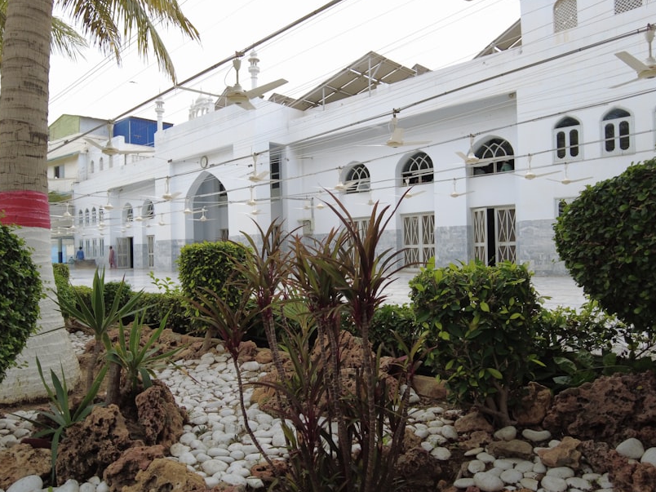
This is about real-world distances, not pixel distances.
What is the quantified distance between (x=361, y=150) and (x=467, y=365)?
16545 millimetres

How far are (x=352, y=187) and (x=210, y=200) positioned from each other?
9712mm

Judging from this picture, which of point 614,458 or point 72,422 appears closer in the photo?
point 614,458

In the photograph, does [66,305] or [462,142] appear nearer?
[66,305]

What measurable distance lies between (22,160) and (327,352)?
329 centimetres

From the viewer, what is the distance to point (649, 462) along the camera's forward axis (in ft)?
7.76

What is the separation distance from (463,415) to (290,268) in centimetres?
184

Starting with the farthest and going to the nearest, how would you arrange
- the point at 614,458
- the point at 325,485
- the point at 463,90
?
the point at 463,90 > the point at 614,458 > the point at 325,485

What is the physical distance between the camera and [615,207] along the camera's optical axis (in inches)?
117

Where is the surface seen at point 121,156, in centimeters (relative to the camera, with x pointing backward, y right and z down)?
(-2825, -1191, -516)

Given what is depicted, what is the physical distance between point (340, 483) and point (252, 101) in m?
19.1

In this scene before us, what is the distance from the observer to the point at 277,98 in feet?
73.1

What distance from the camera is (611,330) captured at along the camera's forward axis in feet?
11.5

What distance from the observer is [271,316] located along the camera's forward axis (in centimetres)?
203

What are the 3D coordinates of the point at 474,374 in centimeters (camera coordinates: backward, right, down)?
(-280, 85, 75)

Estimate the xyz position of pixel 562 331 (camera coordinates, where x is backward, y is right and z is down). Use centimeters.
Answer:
(-357, 174, 64)

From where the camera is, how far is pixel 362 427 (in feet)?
6.32

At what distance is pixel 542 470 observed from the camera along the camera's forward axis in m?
2.41

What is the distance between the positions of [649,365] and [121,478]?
3.25 meters

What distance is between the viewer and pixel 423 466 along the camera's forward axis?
7.67 ft

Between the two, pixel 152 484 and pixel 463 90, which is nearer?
pixel 152 484

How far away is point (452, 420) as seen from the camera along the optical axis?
3136 mm

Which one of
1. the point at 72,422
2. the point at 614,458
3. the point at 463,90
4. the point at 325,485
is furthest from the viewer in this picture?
the point at 463,90
